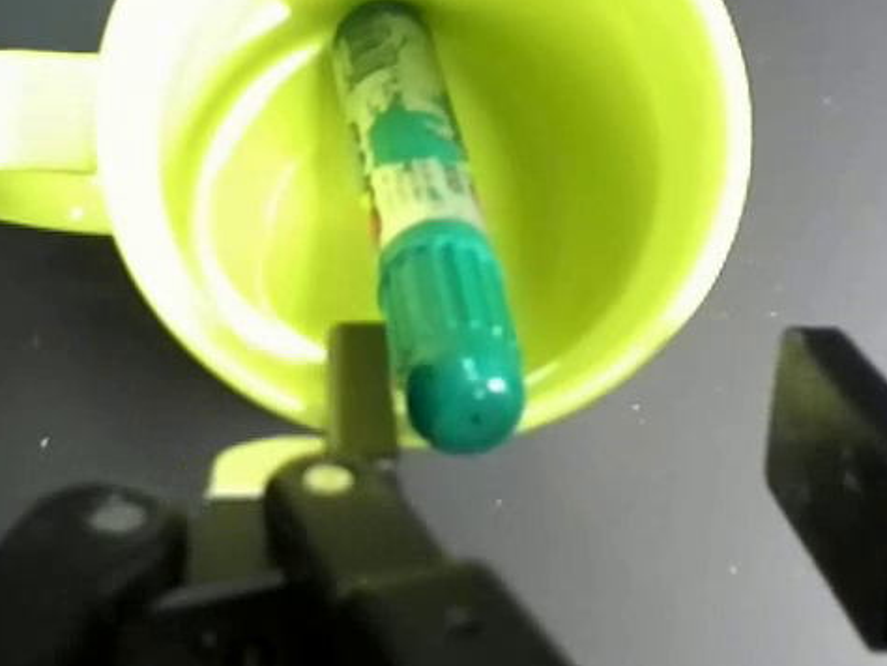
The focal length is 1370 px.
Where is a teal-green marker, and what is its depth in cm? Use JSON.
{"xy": [431, 199], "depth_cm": 19.2}
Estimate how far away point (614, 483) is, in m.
0.272
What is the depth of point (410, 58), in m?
0.232
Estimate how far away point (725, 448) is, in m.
0.274
